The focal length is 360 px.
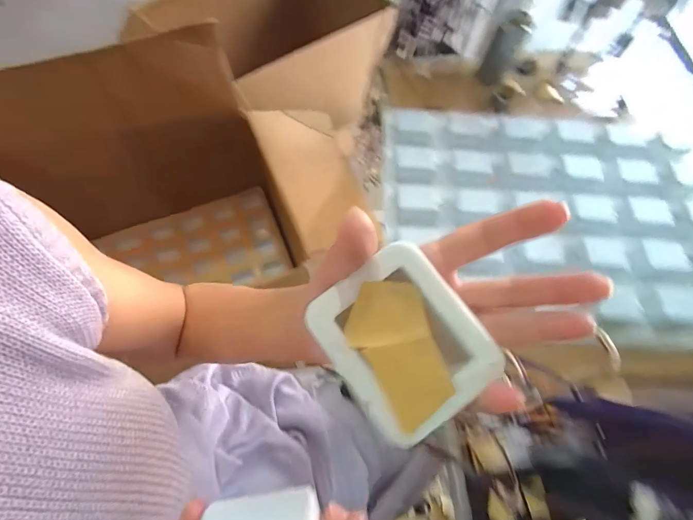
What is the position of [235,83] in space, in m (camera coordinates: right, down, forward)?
(-0.227, -0.360, 0.734)

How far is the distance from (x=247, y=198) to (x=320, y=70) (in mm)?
381

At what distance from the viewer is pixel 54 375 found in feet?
0.629

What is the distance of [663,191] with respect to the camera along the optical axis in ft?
1.732

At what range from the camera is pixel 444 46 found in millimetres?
680

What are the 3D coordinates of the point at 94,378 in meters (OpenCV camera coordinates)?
(-0.150, 0.070, 0.214)

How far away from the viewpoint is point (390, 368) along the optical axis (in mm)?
172

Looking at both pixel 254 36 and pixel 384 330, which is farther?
pixel 254 36

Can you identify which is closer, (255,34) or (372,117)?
(372,117)

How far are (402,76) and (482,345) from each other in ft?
1.885

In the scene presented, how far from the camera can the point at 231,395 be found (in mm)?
456

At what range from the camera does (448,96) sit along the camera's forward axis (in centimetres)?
62.3

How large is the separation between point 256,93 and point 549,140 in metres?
0.624

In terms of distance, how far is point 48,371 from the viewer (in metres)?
0.188

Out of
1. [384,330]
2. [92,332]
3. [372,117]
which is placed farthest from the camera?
[372,117]

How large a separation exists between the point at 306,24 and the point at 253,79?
0.379m

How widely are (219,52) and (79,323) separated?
624 millimetres

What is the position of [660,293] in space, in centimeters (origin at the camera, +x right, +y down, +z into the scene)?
(41.5, 4.4, 47.7)

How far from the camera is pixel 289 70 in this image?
0.846 m

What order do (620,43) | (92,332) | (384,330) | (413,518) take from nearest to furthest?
(384,330), (92,332), (620,43), (413,518)

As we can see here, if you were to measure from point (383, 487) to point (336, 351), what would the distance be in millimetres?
379

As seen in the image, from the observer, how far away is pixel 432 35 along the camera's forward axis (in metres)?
0.665

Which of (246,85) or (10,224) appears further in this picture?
(246,85)
